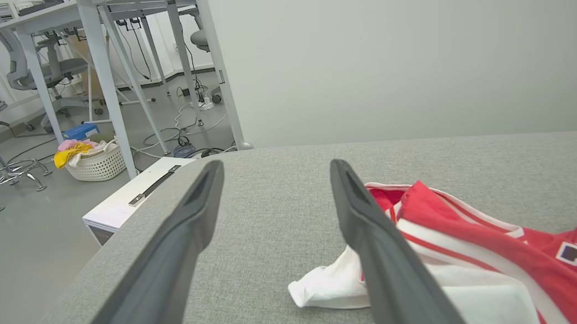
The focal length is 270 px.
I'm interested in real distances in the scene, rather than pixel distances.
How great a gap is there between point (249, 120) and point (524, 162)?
0.568m

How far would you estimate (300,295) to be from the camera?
0.221 metres

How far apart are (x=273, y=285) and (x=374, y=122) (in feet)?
1.714

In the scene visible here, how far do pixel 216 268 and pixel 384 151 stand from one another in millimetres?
281

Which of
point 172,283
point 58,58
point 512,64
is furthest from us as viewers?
point 58,58

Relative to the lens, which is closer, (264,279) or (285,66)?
(264,279)

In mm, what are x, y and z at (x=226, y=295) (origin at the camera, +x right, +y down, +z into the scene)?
(-56, 120, 241)

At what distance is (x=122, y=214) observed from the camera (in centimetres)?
69.2

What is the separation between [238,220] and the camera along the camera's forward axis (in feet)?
1.048

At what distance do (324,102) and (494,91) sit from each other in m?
0.352

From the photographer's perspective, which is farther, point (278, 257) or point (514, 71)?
point (514, 71)

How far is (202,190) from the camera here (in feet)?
0.288

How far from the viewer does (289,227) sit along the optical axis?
0.970 feet

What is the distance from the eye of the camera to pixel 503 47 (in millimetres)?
534

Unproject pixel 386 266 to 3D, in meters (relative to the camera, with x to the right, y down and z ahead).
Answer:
(0.024, 0.025, 0.068)

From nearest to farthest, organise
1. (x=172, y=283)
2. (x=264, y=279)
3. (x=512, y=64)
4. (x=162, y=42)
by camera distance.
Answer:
(x=172, y=283) < (x=264, y=279) < (x=512, y=64) < (x=162, y=42)

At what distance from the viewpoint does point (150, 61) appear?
243.1 cm

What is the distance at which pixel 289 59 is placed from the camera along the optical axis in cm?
62.0

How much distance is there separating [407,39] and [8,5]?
3.200 meters

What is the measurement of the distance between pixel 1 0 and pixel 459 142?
3.370 meters

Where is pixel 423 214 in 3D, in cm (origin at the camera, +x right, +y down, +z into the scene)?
(8.5, 3.3, 17.9)

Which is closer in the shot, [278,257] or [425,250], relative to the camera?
[425,250]

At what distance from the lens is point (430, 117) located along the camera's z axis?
63.7cm
